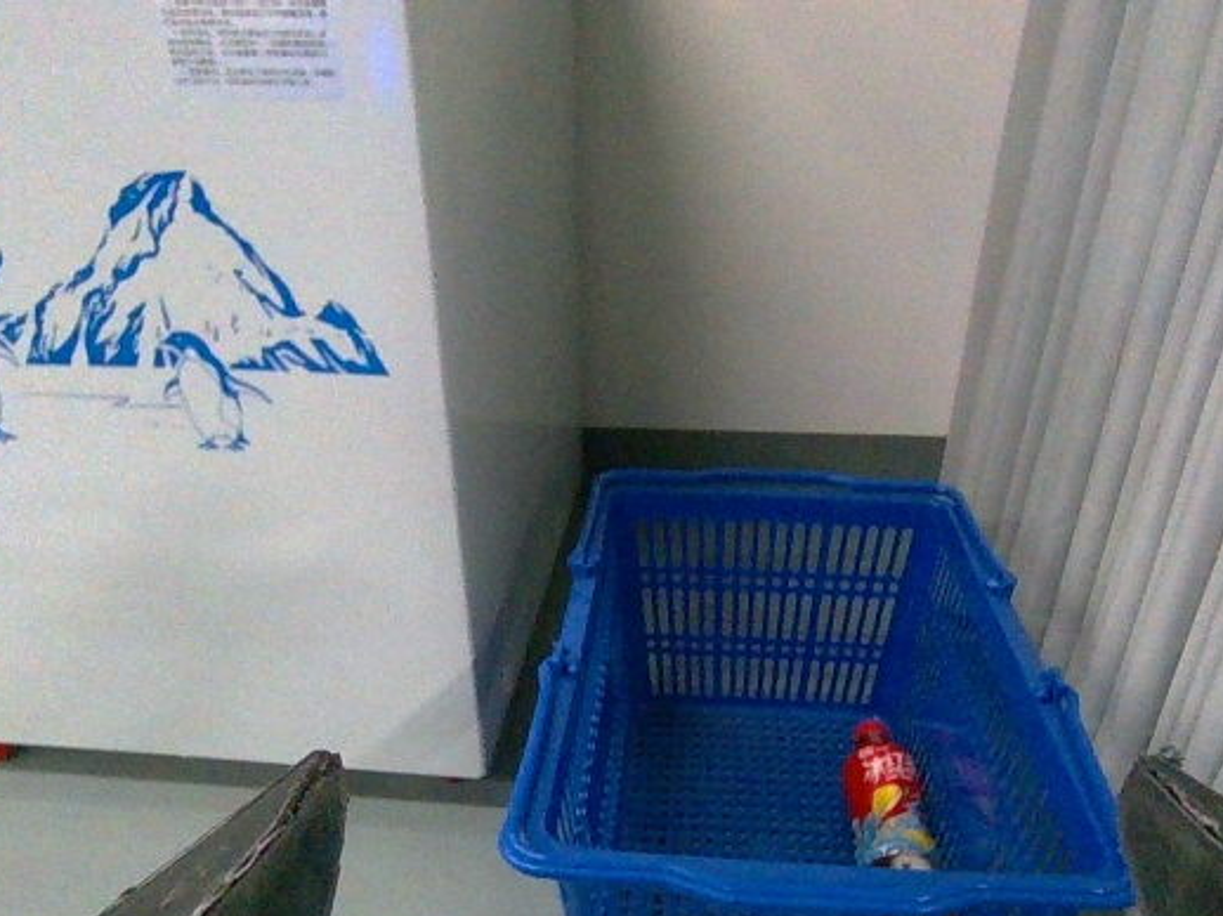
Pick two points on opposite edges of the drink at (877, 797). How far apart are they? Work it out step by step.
Physical size ~ 5.8 cm
Edges: (848, 803), (920, 790)
Size in the image = sqrt((920 - 848)**2 + (803 - 790)**2) = 73 px
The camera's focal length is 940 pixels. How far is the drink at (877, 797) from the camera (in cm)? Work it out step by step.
Distance = focal length * physical size / size in the image = 940 * 5.8 / 73 = 74.7 cm
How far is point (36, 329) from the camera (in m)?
0.57
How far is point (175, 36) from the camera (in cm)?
48.7
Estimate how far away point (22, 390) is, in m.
0.59
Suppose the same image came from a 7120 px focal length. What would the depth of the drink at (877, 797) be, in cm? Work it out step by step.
Distance = focal length * physical size / size in the image = 7120 * 5.8 / 73 = 565.7 cm
